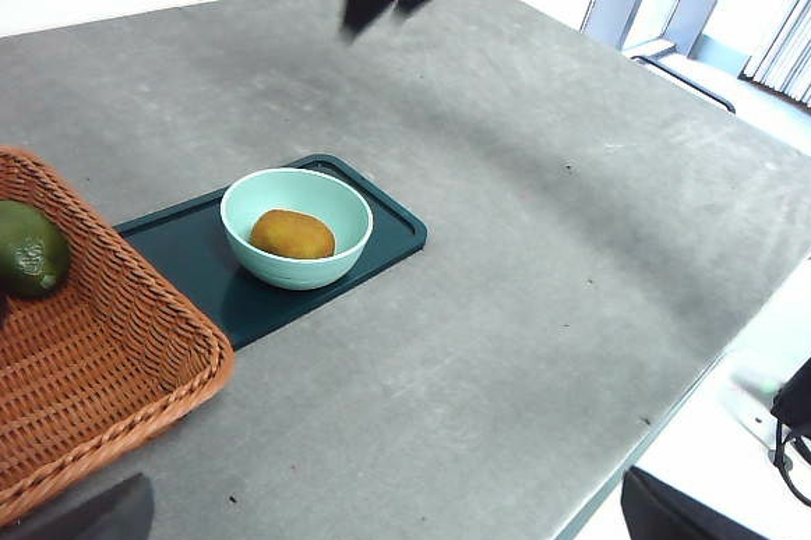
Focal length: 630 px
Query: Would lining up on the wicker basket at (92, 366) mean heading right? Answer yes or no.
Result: No.
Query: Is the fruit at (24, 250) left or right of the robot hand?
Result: Left.
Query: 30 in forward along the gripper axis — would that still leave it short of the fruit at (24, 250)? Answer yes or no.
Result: No.
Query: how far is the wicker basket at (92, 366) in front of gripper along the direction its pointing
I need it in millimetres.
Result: 295 mm.
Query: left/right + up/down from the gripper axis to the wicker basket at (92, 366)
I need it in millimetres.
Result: Left 204 mm, then down 101 mm.
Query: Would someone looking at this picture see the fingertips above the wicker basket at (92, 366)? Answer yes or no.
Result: No.
